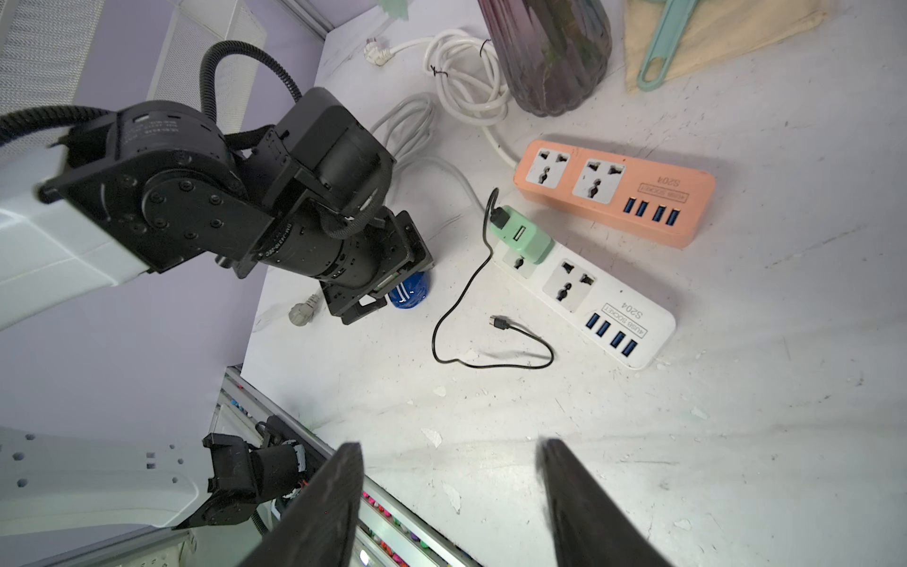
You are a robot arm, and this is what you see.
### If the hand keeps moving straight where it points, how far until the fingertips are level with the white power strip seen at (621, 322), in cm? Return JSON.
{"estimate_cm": 14.6}

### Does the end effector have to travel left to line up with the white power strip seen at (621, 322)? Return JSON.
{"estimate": false}

